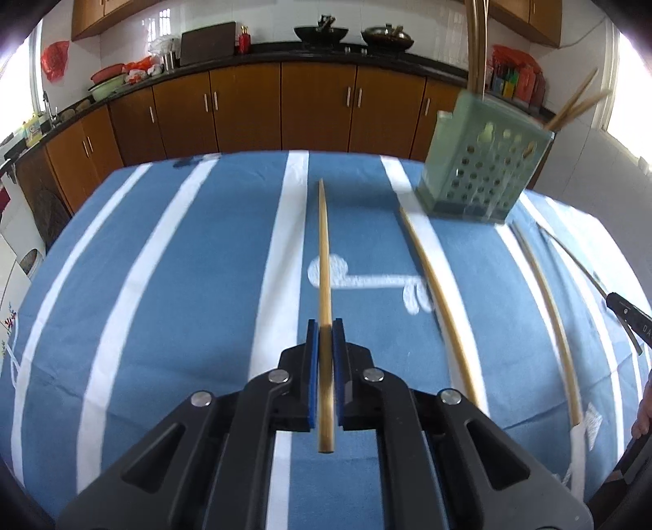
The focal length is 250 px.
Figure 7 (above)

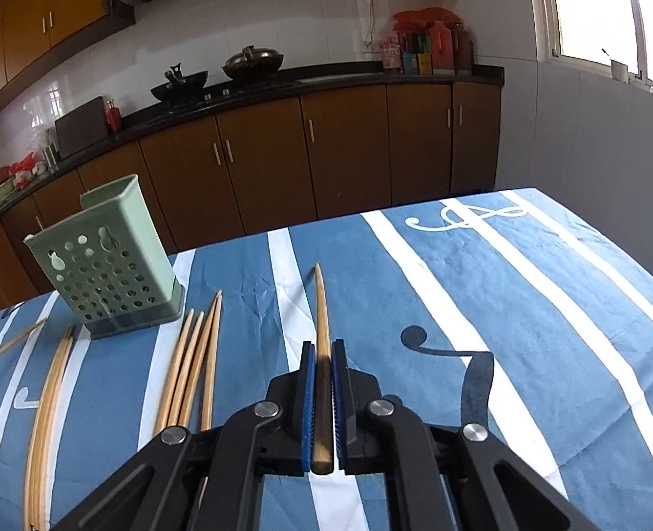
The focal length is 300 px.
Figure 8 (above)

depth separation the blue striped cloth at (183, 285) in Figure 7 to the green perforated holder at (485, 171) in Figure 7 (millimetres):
33
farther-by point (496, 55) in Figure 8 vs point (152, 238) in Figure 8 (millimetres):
967
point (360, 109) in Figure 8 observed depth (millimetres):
1271
